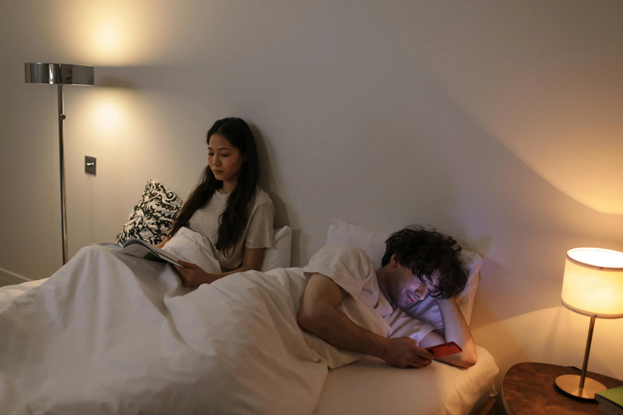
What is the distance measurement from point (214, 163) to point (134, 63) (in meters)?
0.99

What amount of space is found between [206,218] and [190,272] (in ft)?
1.67

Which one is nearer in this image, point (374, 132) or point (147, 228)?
point (374, 132)

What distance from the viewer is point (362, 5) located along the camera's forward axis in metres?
1.88

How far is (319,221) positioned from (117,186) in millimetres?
1494

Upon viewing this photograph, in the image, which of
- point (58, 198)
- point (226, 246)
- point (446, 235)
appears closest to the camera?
point (446, 235)

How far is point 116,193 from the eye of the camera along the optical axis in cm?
297

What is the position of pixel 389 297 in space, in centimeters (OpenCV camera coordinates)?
(29, 34, 180)

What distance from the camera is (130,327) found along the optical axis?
1.35 m

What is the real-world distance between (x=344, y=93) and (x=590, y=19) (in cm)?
90

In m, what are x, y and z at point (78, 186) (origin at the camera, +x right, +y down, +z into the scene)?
(-1.55, -0.14, 3.17)

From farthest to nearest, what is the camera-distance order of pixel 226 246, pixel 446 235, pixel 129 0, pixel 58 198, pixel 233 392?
pixel 58 198
pixel 129 0
pixel 226 246
pixel 446 235
pixel 233 392

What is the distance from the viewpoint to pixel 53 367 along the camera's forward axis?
1203mm

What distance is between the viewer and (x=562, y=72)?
1517mm

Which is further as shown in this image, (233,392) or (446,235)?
(446,235)

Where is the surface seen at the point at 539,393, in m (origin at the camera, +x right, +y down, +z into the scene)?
(0.69, 0.56, 1.43)

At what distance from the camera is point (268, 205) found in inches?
87.2

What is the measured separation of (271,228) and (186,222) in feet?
1.47

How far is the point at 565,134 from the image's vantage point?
155 centimetres

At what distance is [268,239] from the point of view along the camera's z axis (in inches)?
86.0

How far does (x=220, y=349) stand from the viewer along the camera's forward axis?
118 centimetres

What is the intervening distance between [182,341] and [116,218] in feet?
6.56

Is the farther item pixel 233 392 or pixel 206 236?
pixel 206 236
